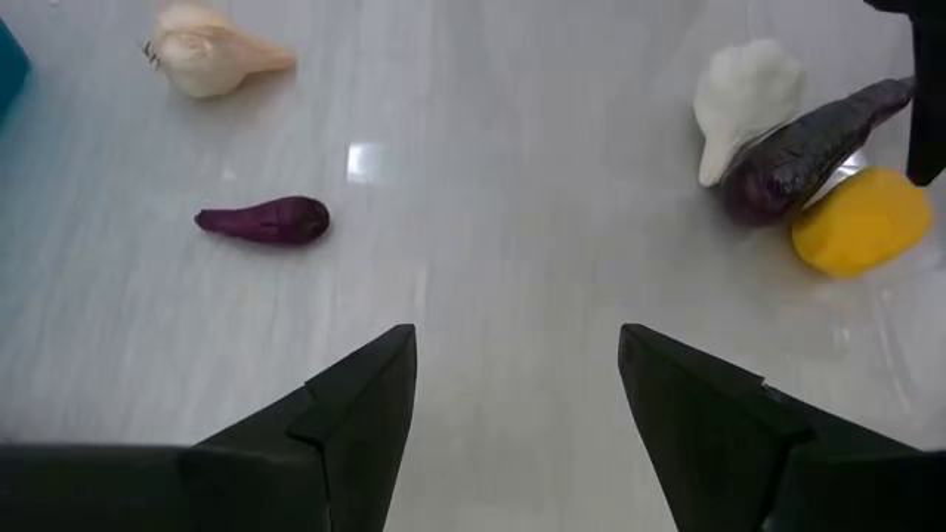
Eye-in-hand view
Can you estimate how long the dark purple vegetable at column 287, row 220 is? 2.4 inches
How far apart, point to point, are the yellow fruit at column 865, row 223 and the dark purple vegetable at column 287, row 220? 10.9 inches
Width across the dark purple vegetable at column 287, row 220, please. 0.7 inches
